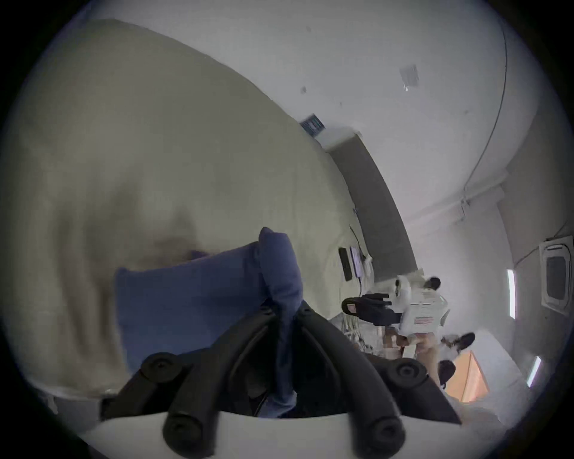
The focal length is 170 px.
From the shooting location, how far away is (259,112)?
587 mm

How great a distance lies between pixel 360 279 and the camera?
2.595 ft

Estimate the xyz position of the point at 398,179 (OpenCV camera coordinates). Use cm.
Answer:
(161.0, -74.3, 204.8)

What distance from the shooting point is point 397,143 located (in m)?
1.387

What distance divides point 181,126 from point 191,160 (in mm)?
93

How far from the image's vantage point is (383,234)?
95.7cm

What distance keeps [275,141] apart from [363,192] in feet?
2.494

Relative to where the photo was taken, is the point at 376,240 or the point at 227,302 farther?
the point at 376,240

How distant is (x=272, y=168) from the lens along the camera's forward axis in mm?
490

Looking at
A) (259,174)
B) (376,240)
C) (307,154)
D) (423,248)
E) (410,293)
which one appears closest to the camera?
(410,293)

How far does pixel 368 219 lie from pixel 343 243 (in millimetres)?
408

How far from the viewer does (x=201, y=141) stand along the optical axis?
0.298 m

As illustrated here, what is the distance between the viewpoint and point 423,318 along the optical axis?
0.708 feet

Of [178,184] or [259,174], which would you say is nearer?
[178,184]

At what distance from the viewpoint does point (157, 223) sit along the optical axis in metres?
0.192

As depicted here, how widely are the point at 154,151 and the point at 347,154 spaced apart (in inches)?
51.28

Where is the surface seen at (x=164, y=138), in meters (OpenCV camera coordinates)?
(-0.225, -0.169, 0.227)

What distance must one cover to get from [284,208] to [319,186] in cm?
35.6

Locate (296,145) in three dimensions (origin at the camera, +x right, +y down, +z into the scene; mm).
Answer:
(44, -412, 751)

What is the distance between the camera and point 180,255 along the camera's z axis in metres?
0.208

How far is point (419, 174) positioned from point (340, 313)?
2.552 meters

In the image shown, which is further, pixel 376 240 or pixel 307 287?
pixel 376 240

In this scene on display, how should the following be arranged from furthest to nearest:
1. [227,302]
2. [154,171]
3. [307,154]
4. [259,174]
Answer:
[307,154] > [259,174] > [154,171] > [227,302]
